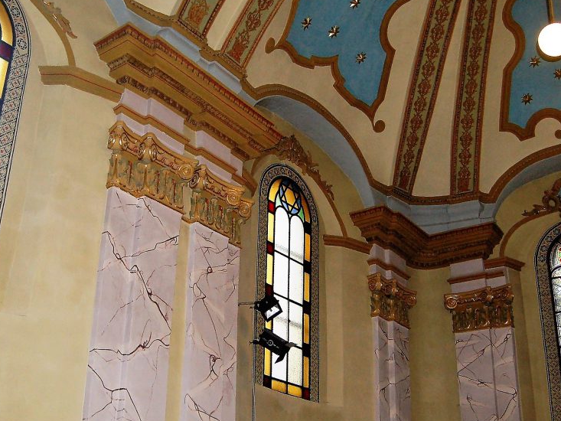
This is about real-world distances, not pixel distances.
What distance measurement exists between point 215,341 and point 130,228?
142cm

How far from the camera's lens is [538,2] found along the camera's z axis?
11268 mm

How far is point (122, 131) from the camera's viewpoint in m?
7.67

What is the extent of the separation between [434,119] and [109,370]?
23.3 ft

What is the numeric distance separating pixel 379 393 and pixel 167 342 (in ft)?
13.7

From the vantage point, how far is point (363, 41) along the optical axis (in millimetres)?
10871

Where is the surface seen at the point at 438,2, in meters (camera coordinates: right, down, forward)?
(2.15, -2.82, 11.03)

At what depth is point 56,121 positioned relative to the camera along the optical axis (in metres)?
7.46

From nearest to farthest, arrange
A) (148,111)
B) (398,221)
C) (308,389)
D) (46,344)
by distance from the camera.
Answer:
(46,344), (148,111), (308,389), (398,221)

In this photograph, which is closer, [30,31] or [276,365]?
[30,31]

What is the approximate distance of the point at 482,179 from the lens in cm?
1242

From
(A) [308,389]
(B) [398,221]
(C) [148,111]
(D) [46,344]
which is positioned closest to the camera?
(D) [46,344]

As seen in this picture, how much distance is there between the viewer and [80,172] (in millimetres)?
7404

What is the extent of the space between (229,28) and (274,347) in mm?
3527

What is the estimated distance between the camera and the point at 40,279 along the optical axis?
6787 millimetres

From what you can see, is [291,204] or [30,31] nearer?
[30,31]

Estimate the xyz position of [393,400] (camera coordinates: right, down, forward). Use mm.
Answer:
(1486, 2516, 10691)

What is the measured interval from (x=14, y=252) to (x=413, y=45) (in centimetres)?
659

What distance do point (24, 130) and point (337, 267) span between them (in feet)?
16.3

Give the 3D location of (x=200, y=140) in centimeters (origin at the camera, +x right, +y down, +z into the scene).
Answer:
(-86, -75, 860)

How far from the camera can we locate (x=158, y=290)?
7420 millimetres

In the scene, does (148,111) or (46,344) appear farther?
(148,111)

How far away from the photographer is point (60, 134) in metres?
7.37
